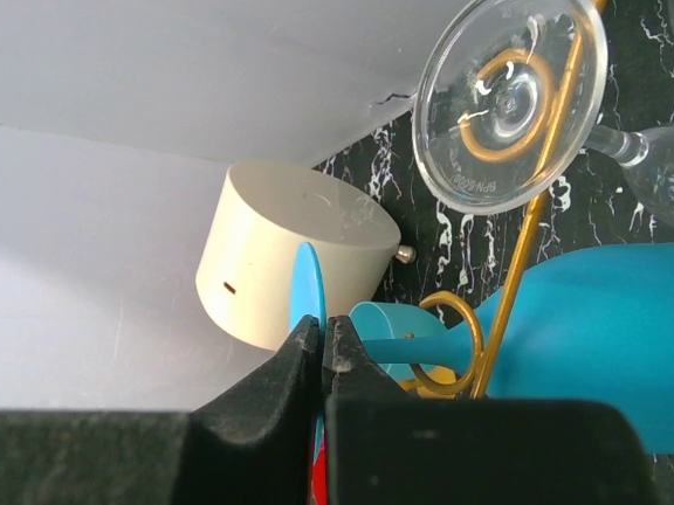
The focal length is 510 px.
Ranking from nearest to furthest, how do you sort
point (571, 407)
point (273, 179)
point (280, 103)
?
point (571, 407)
point (273, 179)
point (280, 103)

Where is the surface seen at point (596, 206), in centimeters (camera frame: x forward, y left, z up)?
(47.7, -24.8, 4.4)

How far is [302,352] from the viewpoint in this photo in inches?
4.24

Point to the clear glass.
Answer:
(508, 94)

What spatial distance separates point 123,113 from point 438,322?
57.6 cm

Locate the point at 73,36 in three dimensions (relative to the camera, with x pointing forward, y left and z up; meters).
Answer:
(0.597, 0.305, 0.250)

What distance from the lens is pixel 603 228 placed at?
1.538ft

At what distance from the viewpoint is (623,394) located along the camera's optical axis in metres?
0.148

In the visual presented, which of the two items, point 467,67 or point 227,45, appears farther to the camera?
point 227,45

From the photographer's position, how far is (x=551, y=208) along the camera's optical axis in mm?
518

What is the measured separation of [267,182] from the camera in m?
0.660

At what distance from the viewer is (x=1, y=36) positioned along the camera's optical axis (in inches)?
23.37

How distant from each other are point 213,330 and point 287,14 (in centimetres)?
55.5

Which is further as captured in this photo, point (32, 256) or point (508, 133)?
point (32, 256)

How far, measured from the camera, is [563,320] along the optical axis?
0.159m

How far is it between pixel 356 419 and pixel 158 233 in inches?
35.93

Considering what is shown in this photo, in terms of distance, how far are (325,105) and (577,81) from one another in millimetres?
661

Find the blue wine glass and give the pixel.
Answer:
(648, 331)

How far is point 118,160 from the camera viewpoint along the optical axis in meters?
0.878
